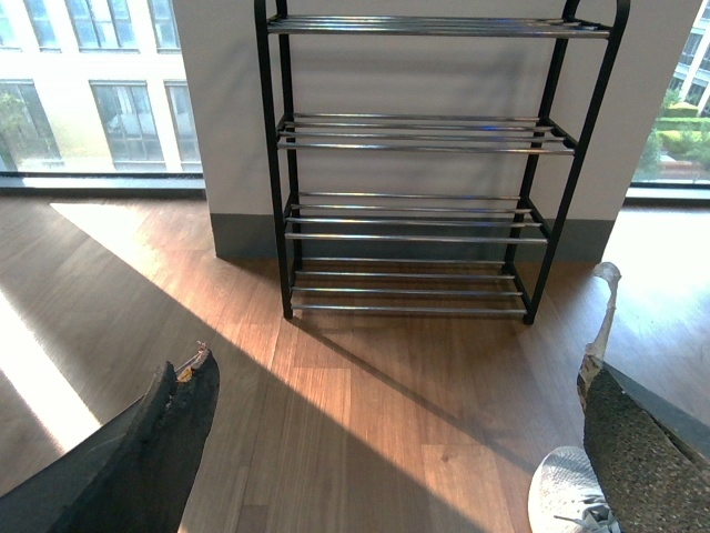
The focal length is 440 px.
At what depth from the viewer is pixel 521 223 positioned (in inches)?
39.00

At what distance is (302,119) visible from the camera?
90.1 cm

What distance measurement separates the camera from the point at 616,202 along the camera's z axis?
3.285 feet

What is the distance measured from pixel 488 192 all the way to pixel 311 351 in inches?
21.70

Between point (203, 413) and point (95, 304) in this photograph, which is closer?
point (203, 413)

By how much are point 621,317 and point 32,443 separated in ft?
3.490

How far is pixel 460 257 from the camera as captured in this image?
109.4cm

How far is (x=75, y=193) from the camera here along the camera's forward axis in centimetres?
136.4

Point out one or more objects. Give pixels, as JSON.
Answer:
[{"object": "window", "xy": [88, 88]}, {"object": "rack", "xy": [409, 167]}, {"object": "floor sneaker", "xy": [566, 494]}]

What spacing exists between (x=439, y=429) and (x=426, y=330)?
0.713 feet

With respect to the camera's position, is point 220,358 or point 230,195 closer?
point 220,358

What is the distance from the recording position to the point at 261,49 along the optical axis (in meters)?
0.589

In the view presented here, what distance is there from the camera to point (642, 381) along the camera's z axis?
0.754m

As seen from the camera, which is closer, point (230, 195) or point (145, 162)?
point (230, 195)

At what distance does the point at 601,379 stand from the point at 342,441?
2.018 ft

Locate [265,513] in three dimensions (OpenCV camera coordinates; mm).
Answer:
(-114, 311, 567)

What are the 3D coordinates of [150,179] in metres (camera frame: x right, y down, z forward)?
(-0.648, -0.295, 1.398)

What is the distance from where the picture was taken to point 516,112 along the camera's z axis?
0.890m
